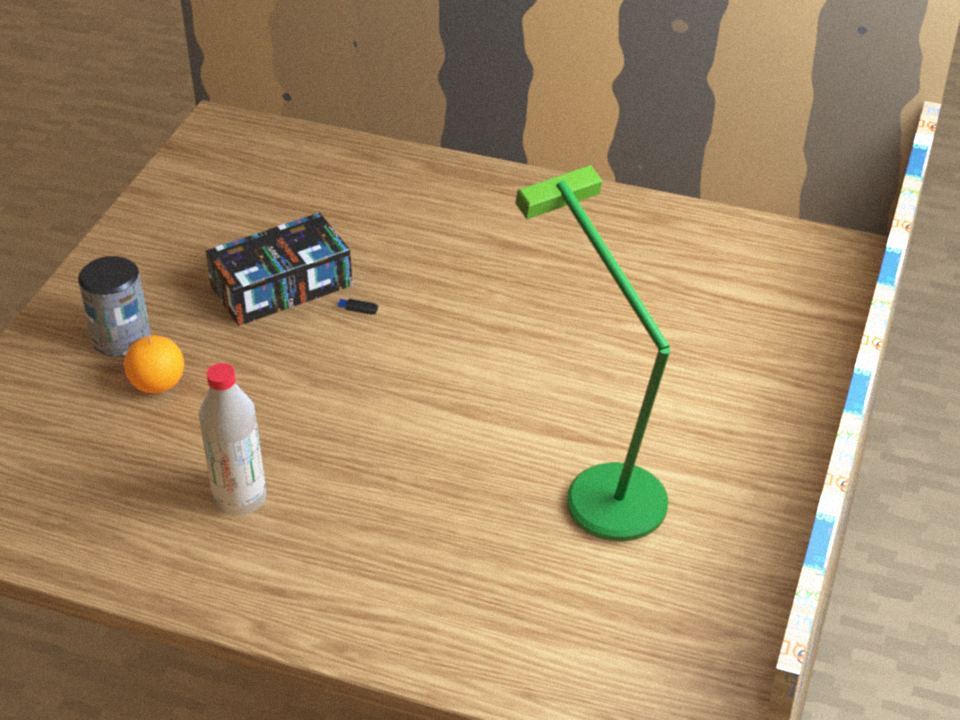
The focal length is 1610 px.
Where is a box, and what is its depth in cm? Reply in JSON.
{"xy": [279, 268], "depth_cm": 206.1}
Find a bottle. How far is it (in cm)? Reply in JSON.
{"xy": [231, 444], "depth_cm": 175.6}
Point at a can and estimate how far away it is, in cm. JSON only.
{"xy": [113, 304], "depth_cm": 197.0}
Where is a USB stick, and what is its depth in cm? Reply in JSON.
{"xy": [358, 306], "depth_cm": 208.6}
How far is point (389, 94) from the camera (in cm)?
233.4
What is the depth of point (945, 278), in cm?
314.9
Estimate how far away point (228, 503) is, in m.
1.820
